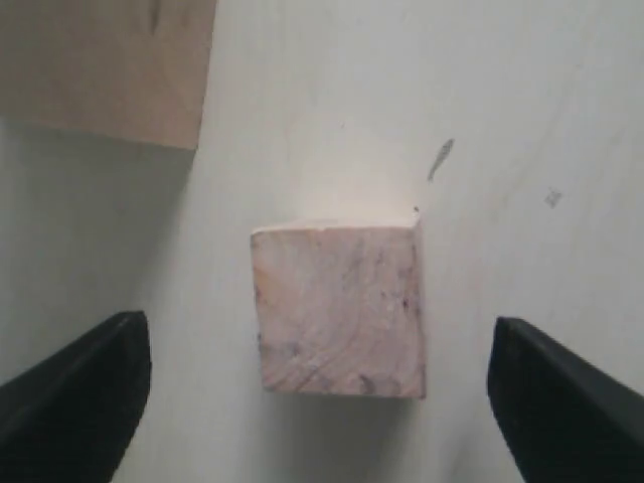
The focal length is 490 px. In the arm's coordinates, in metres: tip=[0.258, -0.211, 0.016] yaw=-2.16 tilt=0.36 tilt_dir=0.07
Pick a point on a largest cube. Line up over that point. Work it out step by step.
Largest cube: at (105, 64)
Where the gripper would land: (326, 351)
Offset right in the image ≈ -0.050 m
Offset up in the image ≈ 0.068 m
Image right, in the arm's axes = (cos(yaw), sin(yaw)) = (cos(-2.16), sin(-2.16)) = (-0.556, -0.831)
Image up, in the arm's axes = (-sin(yaw), cos(yaw)) = (0.831, -0.556)
Move = offset right * image right + offset up * image up = -0.050 * (-0.556, -0.831) + 0.068 * (0.831, -0.556) = (0.084, 0.004) m
New position = tip + move = (0.258, -0.211) + (0.084, 0.004) = (0.342, -0.207) m
Distance to move = sqrt(0.084^2 + 0.004^2) = 0.084 m
Lined up before moving (within 0.02 m)? 0.084 >= 0.02, so no
